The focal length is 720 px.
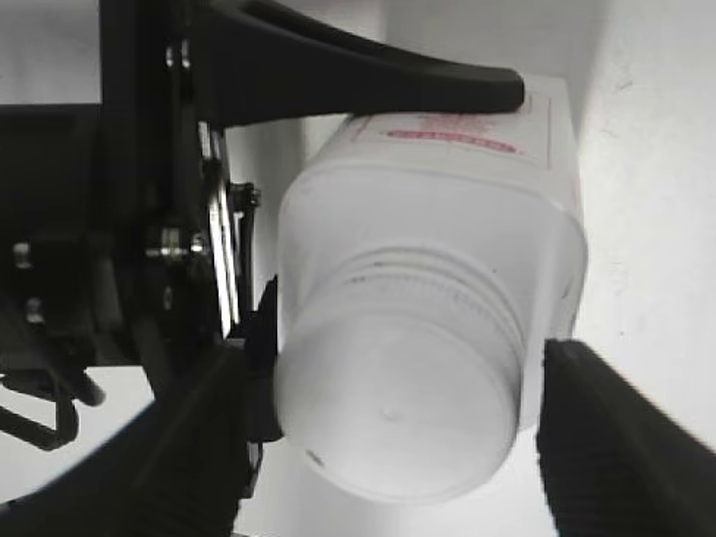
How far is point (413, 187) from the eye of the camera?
5.15 inches

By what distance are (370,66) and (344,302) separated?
0.067 m

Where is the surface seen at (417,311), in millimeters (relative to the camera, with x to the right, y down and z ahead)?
(9, 7, 113)

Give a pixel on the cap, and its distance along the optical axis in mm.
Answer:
(405, 411), 116 mm

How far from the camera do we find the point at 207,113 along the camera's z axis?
162mm

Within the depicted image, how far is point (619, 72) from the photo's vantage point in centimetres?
19.7

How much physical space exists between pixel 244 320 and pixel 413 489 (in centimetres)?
10.1

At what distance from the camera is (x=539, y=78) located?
20.2 cm

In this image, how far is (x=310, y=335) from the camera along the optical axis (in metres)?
0.118

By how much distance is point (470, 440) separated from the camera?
0.115 meters

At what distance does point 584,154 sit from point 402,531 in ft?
0.590

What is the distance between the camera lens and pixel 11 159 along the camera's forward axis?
6.22 inches

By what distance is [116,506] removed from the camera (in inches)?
3.01

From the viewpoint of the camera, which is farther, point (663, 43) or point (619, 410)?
point (663, 43)

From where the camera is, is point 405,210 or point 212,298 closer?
point 405,210

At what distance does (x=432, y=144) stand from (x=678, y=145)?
0.323ft

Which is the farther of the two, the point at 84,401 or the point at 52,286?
the point at 84,401

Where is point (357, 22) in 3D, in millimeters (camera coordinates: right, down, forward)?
(0, -73, 211)
